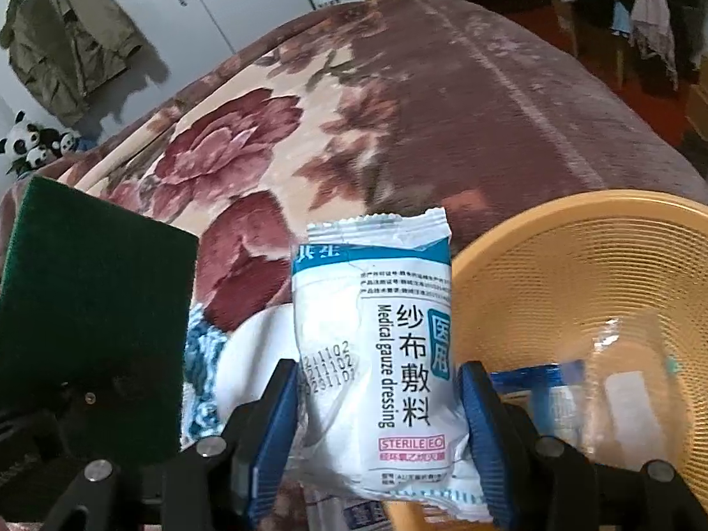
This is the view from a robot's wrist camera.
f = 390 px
Input: Would you mind estimating how wide the gauze packet is?
A: 42 mm B: 19 mm C: 9 mm D: 93 mm
Output: A: 42 mm
